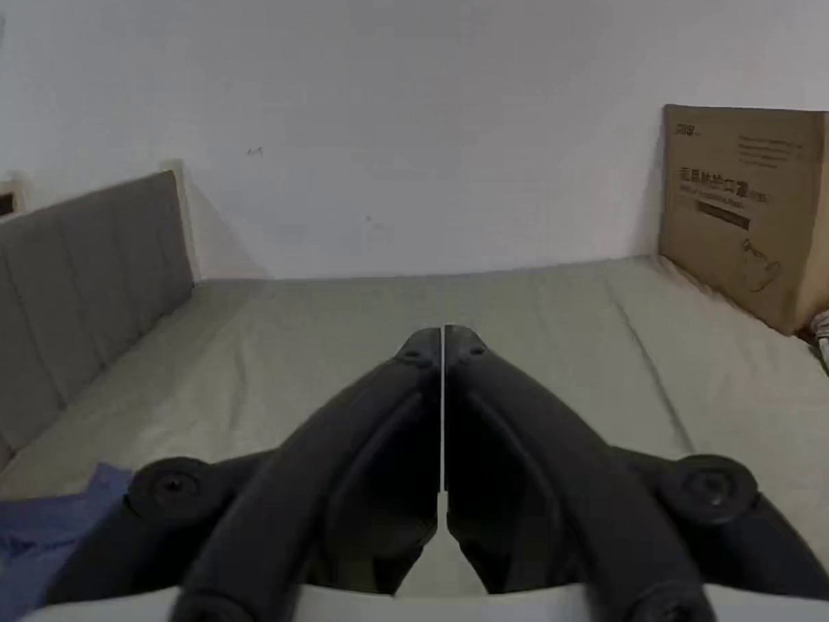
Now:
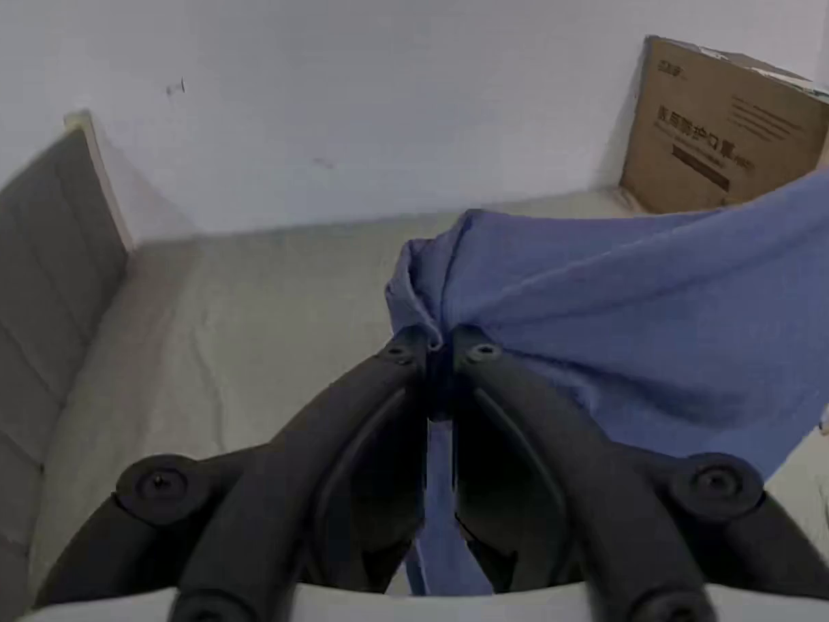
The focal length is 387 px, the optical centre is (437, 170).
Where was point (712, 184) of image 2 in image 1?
[735, 227]
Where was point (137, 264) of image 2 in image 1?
[201, 292]
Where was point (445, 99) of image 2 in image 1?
[481, 170]
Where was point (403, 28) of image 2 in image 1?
[443, 109]
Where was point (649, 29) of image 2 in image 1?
[665, 101]
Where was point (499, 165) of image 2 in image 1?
[534, 232]
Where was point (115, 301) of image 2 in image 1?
[174, 315]
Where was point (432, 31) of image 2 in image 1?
[467, 111]
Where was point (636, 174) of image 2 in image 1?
[670, 240]
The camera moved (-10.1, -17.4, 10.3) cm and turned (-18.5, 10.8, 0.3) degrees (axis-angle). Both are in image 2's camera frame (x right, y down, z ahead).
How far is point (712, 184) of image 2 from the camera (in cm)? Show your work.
Same point in image 1: (735, 227)
Lens distortion: too large to triangulate
Estimated depth ≈ 83.1 cm
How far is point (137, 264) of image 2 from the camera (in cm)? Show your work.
Same point in image 1: (201, 292)
Lens distortion: too large to triangulate
Estimated depth ≈ 77.4 cm
